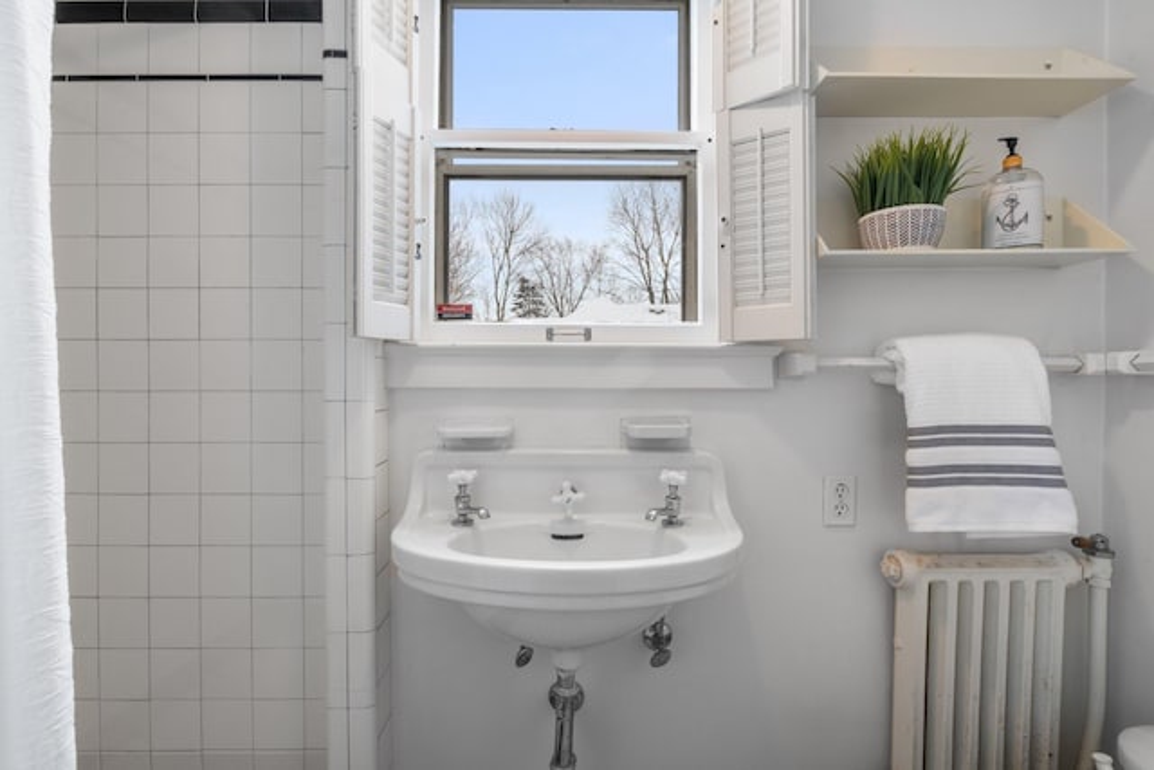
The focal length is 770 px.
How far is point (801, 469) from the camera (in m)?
1.441
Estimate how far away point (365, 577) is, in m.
1.321
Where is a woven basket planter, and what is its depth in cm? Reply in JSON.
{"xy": [902, 228], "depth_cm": 131.7}
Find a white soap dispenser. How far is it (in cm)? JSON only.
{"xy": [1012, 204], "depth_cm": 132.4}
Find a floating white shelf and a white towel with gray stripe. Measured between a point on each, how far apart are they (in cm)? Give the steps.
Floating white shelf: at (958, 82), depth ≈ 131.1 cm
White towel with gray stripe: at (979, 437), depth ≈ 129.0 cm
Gap in the image plane ≈ 60.5 cm
Depth gap = 131.1 − 129.0 = 2.1 cm
Distance = √(gap in the image plane² + depth gap²) = √(60.5² + 2.1²) = 60.5 cm
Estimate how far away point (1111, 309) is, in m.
1.427
